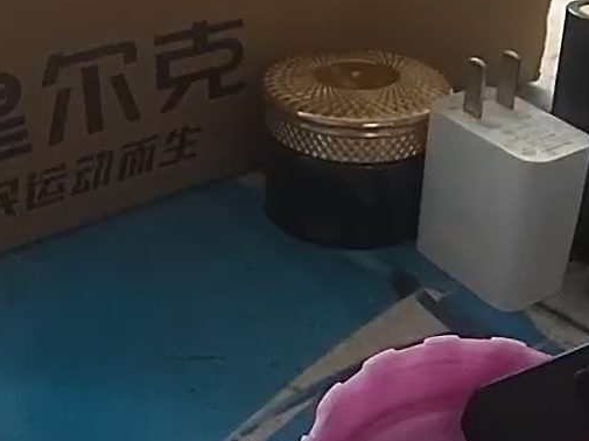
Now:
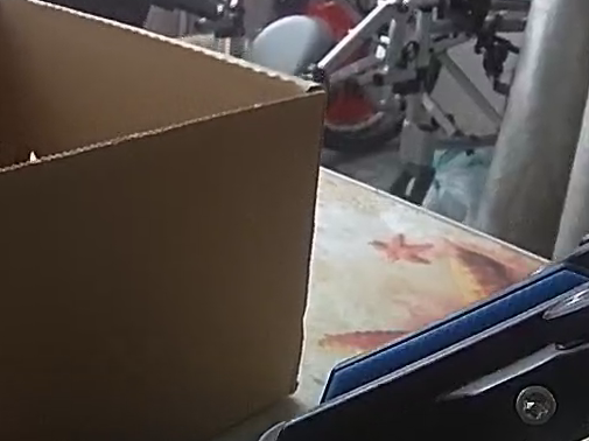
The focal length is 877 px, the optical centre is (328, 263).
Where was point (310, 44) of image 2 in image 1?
out of view
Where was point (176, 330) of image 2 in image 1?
out of view
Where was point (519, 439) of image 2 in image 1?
moved
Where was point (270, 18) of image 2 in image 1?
out of view
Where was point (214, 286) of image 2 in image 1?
out of view
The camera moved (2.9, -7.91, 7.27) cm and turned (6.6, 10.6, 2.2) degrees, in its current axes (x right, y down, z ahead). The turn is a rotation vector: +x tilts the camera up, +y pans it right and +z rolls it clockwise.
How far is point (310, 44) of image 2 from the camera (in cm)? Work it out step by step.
In image 1: out of view, so can't triangulate
Estimated depth ≈ 110.5 cm
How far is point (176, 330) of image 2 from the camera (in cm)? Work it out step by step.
In image 1: out of view, so can't triangulate
Estimated depth ≈ 23.4 cm
